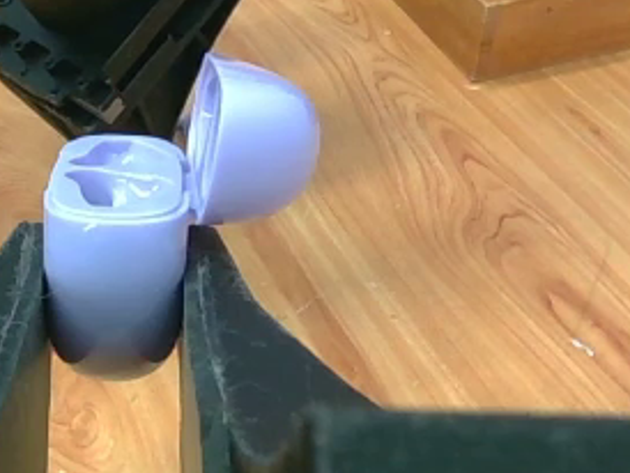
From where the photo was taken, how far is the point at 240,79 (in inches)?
4.77

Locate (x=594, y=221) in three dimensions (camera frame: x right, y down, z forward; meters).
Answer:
(0.119, -0.008, 0.416)

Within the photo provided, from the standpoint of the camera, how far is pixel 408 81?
0.480 metres

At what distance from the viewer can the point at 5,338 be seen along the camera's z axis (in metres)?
0.095

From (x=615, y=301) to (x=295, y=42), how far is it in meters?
0.220

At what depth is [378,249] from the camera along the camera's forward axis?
1.298ft

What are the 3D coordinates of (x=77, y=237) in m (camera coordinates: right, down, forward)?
(-0.031, 0.000, 0.114)

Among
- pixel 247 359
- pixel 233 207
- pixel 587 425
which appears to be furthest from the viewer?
pixel 233 207

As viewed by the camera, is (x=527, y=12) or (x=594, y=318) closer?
(x=594, y=318)

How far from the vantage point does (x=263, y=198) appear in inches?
4.90

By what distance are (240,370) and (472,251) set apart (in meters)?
0.317

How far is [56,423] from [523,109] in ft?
0.914

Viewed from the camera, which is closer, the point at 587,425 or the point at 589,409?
the point at 587,425

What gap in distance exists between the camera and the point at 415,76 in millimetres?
484

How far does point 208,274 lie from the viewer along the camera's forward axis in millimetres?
121

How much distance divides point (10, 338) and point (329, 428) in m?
0.063

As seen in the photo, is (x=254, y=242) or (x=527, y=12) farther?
(x=527, y=12)

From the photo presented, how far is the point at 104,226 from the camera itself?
0.373 ft

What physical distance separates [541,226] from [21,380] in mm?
340

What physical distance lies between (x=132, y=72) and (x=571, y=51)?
0.266m

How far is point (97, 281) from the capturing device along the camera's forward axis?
0.381ft

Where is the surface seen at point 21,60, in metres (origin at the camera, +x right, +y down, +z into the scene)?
(-0.113, -0.067, 0.329)

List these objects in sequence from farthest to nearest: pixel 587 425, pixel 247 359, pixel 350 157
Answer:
pixel 350 157
pixel 247 359
pixel 587 425
